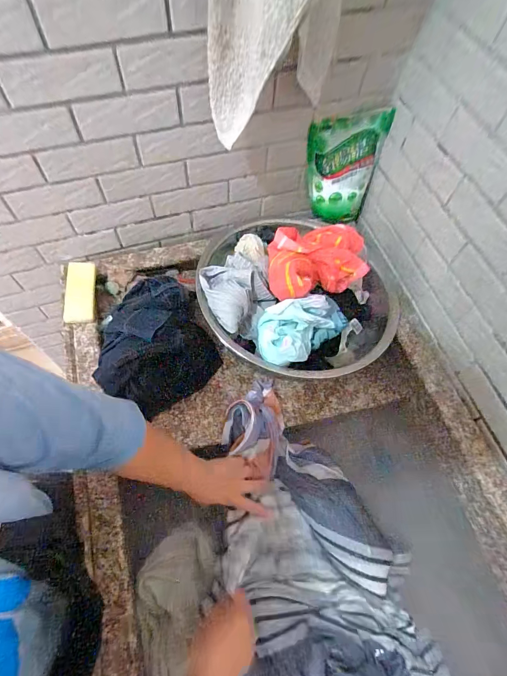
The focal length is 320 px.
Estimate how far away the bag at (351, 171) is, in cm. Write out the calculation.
Edges: (370, 110), (329, 223)
Real size ~ 23.7 cm
Size in the image = sqrt((370 - 329)**2 + (223 - 110)**2) = 120 px
Depth = focal length * real size / size in the image = 320 * 23.7 / 120 = 63.2 cm
